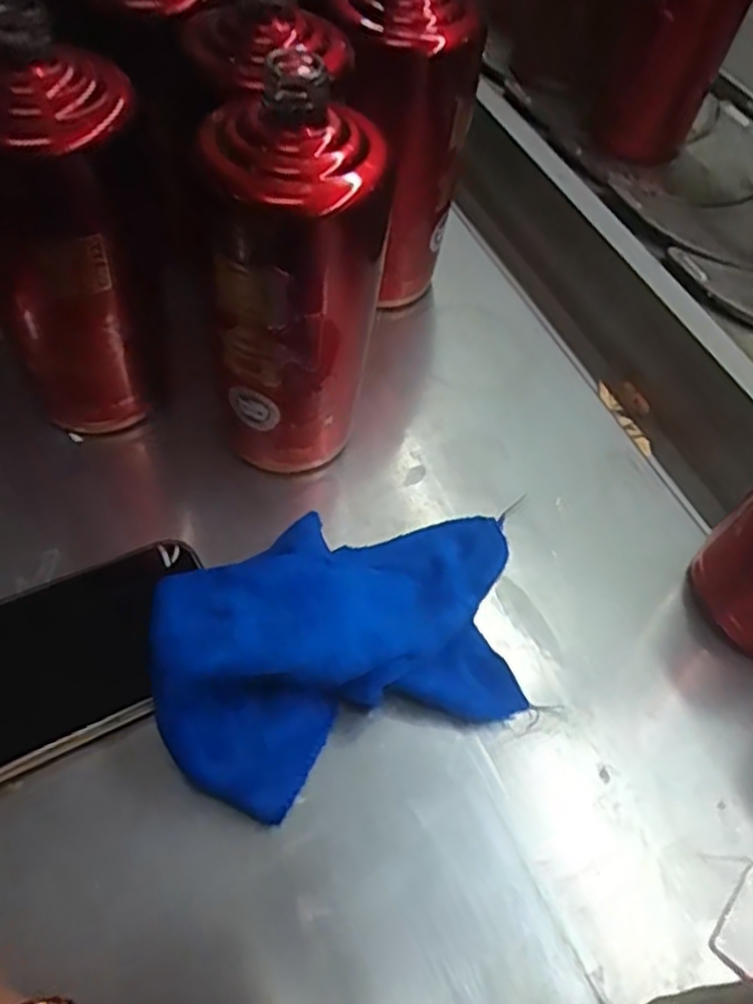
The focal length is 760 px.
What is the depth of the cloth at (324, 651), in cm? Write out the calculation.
Edge pixels: (151, 691), (523, 691)
Real size ≈ 16.7 cm
Size in pixels = 523 - 151 = 372 px
Depth = focal length * real size / size in pixels = 760 * 16.7 / 372 = 34.1 cm
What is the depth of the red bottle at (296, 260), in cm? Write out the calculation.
Edge pixels: (282, 48), (322, 467)
Real size ≈ 19.3 cm
Size in pixels = sqrt((322 - 282)^2 + (467 - 48)^2) = 421 px
Depth = focal length * real size / size in pixels = 760 * 19.3 / 421 = 34.8 cm
